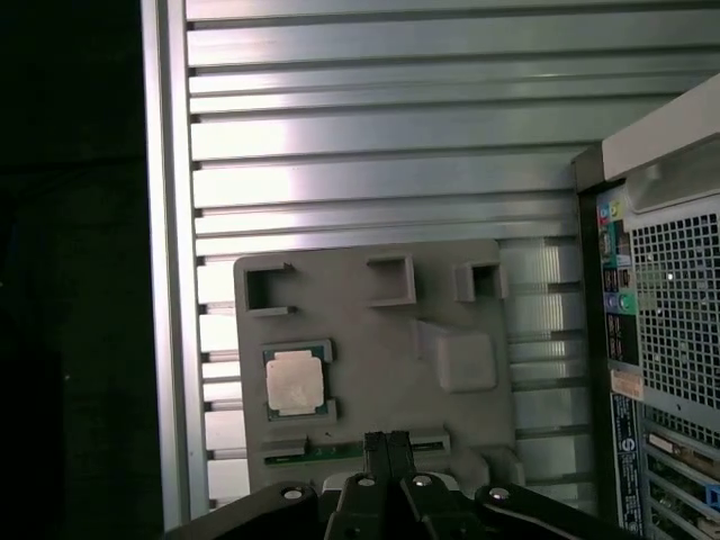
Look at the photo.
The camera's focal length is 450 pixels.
What margin of depth does the cpu located at (295, 381) have over the computer case located at (664, 293)? Roughly 56 mm.
Along the viewing direction, how far away is the upright posts located at (462, 282)? Roughly 338 mm.
Tell me the distance from the camera to the grey tray located at (371, 326). Roughly 362 mm.
